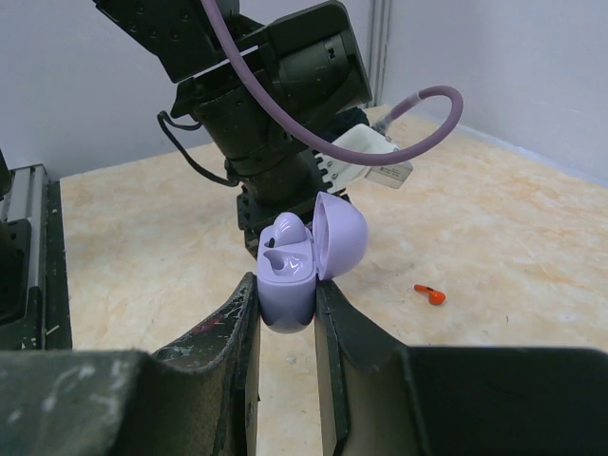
The range from the camera to the spot at pixel column 28, row 410 is three centimetres.
The depth gap between the spot at pixel column 517, row 367 and the farther spot at pixel column 366, row 190 is fifty-two centimetres.
The Euclidean distance from the spot at pixel column 28, row 410 to the spot at pixel column 368, row 183 measures fifty-six centimetres.
